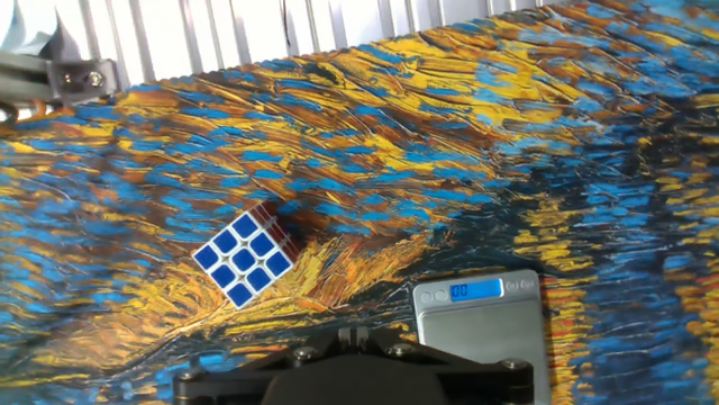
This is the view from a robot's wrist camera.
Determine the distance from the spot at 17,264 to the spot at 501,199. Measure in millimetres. That's roughly 412 mm.
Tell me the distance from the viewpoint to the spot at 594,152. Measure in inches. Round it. Approximately 17 in.
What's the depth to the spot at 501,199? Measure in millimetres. Around 429 mm.
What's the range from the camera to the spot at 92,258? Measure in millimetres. 429 mm or so.
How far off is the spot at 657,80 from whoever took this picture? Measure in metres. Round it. Approximately 0.42 m.
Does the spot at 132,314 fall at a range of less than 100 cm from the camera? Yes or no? Yes
